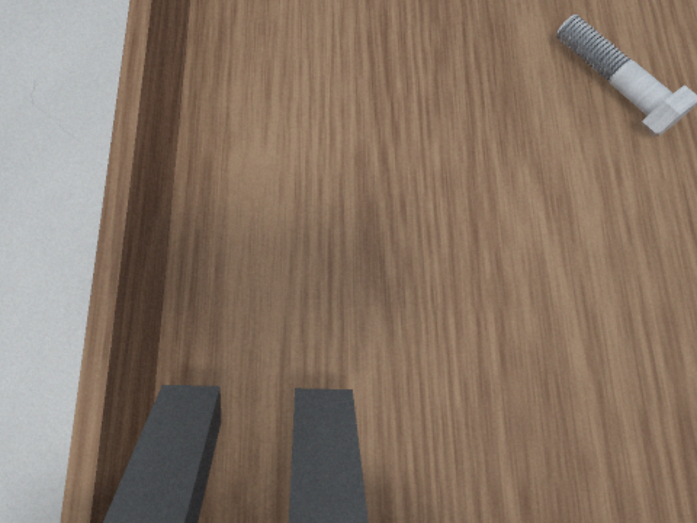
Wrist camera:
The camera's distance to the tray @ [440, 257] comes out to 14.7 centimetres.
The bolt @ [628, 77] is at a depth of 15.0 centimetres.
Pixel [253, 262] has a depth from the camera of 15.0 centimetres.
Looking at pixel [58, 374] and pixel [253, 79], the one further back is pixel [253, 79].
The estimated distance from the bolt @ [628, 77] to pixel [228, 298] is 12.7 centimetres.
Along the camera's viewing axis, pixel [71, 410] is 14.3 centimetres out.
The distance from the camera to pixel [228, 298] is 14.7 centimetres.
